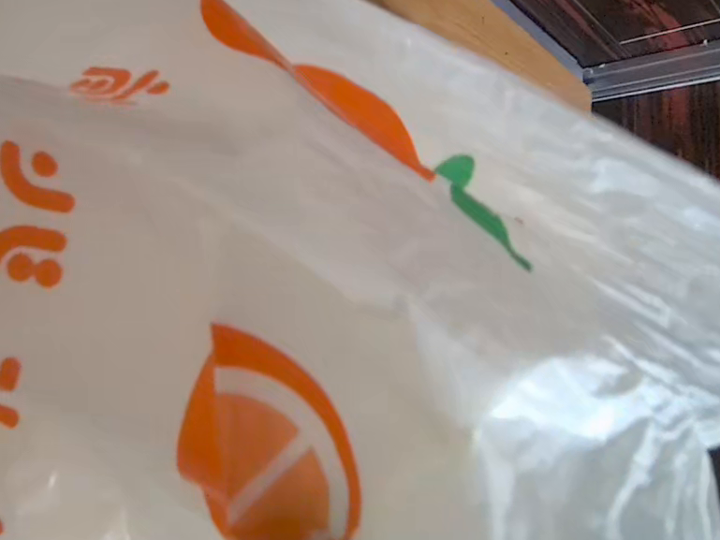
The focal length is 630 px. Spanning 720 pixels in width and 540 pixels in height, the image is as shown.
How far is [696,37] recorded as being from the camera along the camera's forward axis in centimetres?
73.8

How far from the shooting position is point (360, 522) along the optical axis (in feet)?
0.364

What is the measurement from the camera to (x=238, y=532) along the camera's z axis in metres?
0.097

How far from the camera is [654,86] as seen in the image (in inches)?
31.65

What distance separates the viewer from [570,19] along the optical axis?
0.721m
